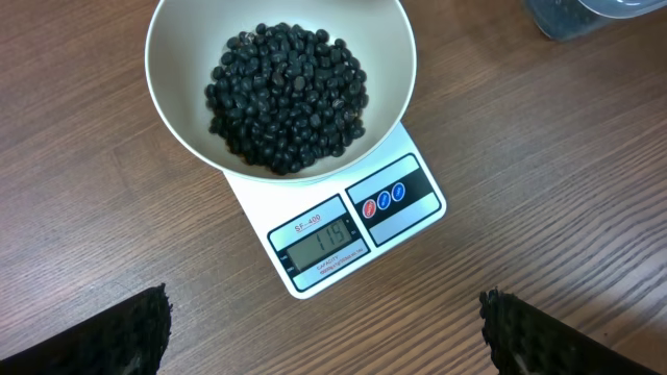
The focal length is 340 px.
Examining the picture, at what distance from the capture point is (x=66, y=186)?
0.286 m

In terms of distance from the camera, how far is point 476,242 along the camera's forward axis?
0.306 meters

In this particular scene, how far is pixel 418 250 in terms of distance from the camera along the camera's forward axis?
30.0 cm

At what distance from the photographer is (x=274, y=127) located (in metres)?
0.249

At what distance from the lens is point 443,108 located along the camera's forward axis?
0.325 m

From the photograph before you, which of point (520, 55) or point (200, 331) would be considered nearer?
point (200, 331)

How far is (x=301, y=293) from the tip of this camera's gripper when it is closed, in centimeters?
18.5

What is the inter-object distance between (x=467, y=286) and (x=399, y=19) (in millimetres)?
226

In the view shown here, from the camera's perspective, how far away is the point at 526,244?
309 mm

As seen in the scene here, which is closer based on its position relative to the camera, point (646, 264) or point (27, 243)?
point (27, 243)

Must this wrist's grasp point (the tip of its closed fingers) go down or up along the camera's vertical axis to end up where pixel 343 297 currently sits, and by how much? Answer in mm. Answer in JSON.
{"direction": "down", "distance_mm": 60}

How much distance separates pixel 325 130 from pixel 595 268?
280 mm

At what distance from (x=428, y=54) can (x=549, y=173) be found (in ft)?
0.538

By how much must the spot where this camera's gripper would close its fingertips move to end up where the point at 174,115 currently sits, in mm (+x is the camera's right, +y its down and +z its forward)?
(-99, -79, 116)

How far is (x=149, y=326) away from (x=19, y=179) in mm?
300

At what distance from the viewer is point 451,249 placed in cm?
30.3

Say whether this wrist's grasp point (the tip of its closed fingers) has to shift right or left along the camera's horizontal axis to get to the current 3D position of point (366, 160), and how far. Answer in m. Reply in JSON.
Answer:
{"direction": "right", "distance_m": 0.028}

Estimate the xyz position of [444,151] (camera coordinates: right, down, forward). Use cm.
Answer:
(10.3, -3.4, 31.8)

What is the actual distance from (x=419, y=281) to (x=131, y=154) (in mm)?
276

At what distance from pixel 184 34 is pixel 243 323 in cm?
22.6

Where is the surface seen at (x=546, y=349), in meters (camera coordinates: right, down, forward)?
(0.046, 0.035, 0.072)

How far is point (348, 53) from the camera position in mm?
278

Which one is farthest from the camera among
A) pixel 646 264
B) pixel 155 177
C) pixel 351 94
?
pixel 646 264

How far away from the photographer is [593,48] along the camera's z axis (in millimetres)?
349

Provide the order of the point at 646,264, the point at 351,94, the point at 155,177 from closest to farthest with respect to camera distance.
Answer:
the point at 351,94 < the point at 155,177 < the point at 646,264

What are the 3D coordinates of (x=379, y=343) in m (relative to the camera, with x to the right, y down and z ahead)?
(0.038, 0.131, 0.286)
